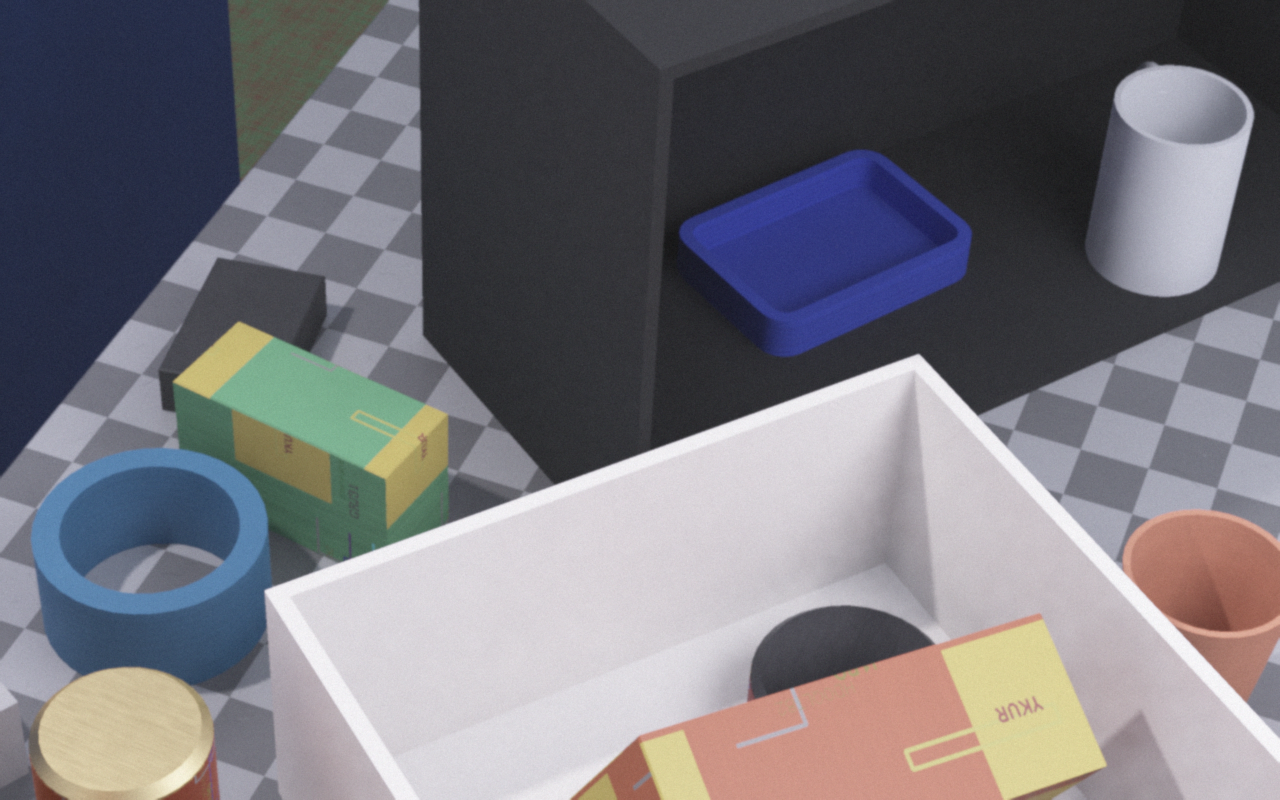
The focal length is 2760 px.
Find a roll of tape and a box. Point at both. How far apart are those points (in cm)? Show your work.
Roll of tape: at (145, 515), depth ≈ 121.8 cm
Box: at (317, 443), depth ≈ 118.6 cm
Offset in the image plane ≈ 8.6 cm
Depth offset = 121.8 − 118.6 = 3.2 cm
Straight-line distance = √(offset in the image plane² + depth offset²) = √(8.6² + 3.2²) = 9.2 cm
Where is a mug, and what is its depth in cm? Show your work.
Position in the image: (1167, 183)
Opposite edges: (1142, 293), (1192, 68)
Apparent span = √((1192 − 1142)² + (293 − 68)²) = 230 px
True span ≈ 11.3 cm
Distance = focal length × true span / apparent span = 2760 × 11.3 / 230 = 135.6 cm
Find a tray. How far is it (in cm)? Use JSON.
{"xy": [822, 252], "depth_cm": 138.8}
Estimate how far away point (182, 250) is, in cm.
192.0
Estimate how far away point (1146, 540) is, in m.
1.148
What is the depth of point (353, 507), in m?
1.196
